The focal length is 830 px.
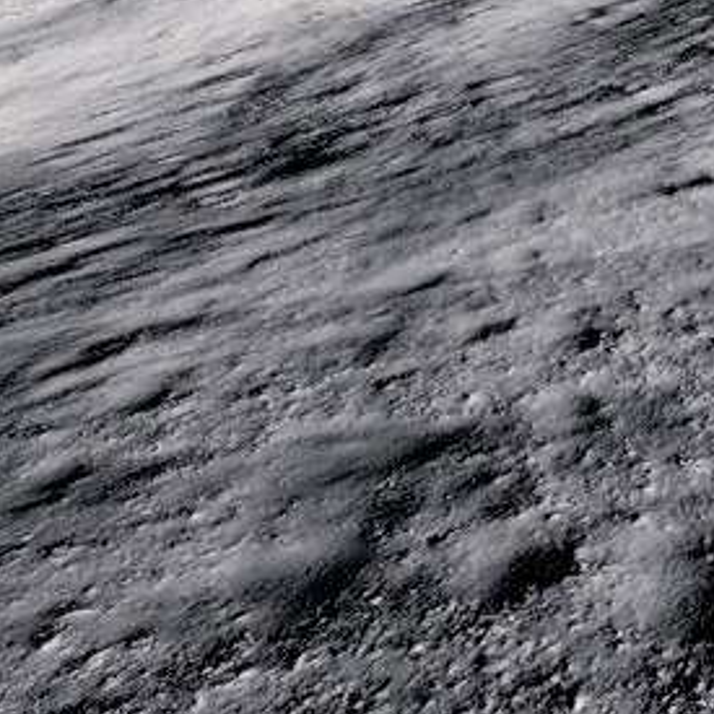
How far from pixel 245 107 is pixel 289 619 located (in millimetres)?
23445

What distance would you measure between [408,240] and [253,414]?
194 inches

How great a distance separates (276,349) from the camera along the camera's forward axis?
356 inches

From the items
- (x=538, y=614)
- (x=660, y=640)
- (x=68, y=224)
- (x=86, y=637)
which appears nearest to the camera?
(x=660, y=640)

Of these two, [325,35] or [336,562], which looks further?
[325,35]

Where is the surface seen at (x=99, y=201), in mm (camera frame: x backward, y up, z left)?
(-19032, 3374, 5227)

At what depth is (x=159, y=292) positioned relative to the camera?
11808 mm

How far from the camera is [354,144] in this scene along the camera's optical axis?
1935cm

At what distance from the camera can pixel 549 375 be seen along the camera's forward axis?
721cm

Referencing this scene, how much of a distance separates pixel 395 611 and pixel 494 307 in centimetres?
500

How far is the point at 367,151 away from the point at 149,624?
14.8 meters

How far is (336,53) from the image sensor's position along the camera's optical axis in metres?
30.8

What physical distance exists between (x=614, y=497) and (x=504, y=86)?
17768mm

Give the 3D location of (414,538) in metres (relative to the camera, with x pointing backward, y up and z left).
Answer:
(-5.16, -1.10, -0.38)

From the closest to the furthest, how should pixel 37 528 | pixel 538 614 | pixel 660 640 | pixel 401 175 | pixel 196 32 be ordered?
pixel 660 640
pixel 538 614
pixel 37 528
pixel 401 175
pixel 196 32

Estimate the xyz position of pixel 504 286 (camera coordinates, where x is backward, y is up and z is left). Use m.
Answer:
(-9.50, 0.83, -1.75)

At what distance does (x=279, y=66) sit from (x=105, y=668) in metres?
28.9

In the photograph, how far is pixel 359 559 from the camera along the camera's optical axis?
5076mm

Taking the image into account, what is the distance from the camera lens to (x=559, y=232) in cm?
1079

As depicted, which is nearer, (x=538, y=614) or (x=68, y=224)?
(x=538, y=614)

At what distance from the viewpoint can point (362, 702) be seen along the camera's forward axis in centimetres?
390

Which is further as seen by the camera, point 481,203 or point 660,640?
point 481,203

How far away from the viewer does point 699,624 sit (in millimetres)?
3807
